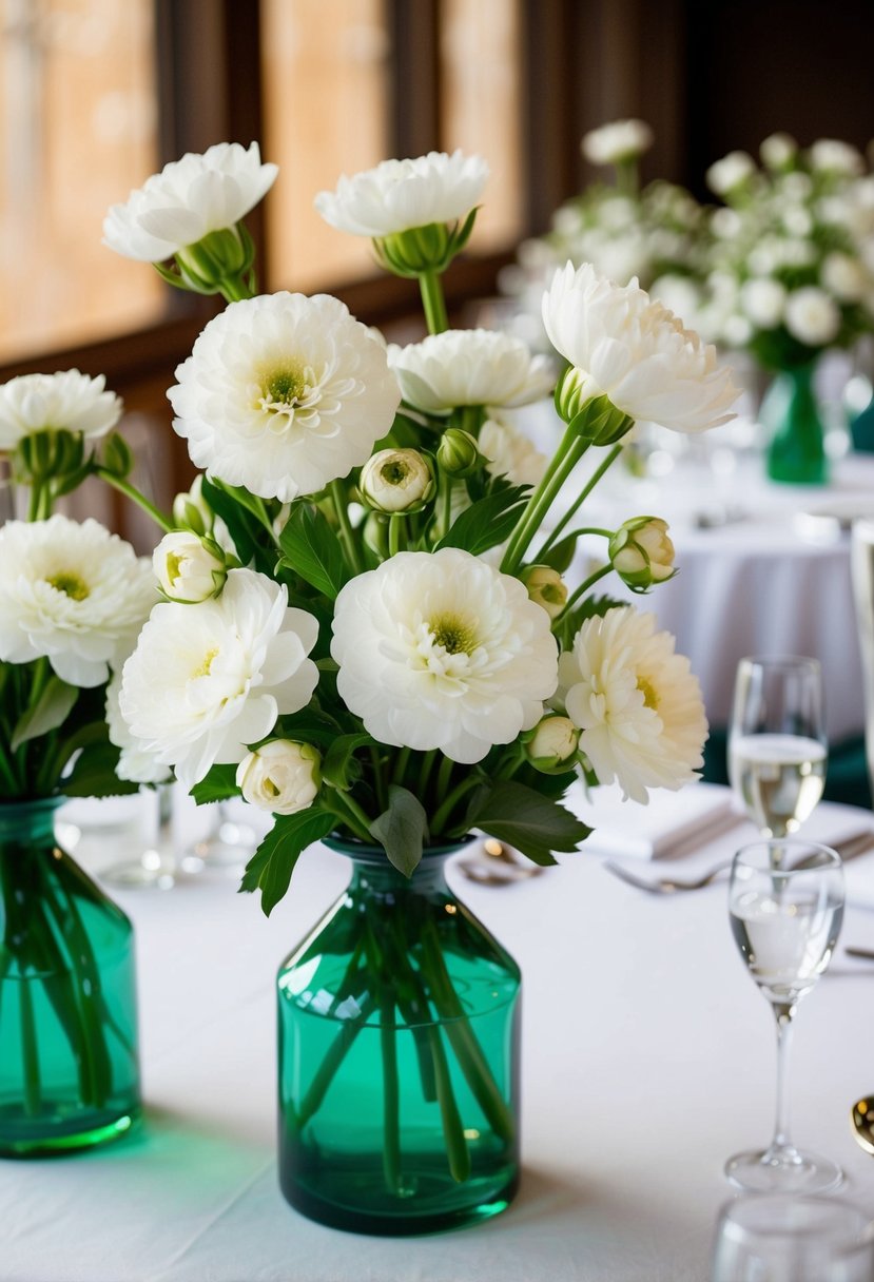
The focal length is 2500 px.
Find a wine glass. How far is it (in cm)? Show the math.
Position in the image: (784, 974)
Endpoints: (782, 1190), (787, 838)
Apparent size = sqrt((787 - 782)^2 + (1190 - 838)^2) = 352 px
Real size ≈ 15.3 cm
Distance = focal length * real size / apparent size = 2500 * 15.3 / 352 = 108.7 cm
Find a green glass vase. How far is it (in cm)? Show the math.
Position in the image: (397, 1056)
Endpoints: (379, 849), (402, 1234)
Apparent size = sqrt((402 - 379)^2 + (1234 - 849)^2) = 386 px
Real size ≈ 15.9 cm
Distance = focal length * real size / apparent size = 2500 * 15.9 / 386 = 103.0 cm
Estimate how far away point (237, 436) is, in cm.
94.4
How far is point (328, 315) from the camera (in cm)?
95.3
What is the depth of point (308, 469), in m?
0.948
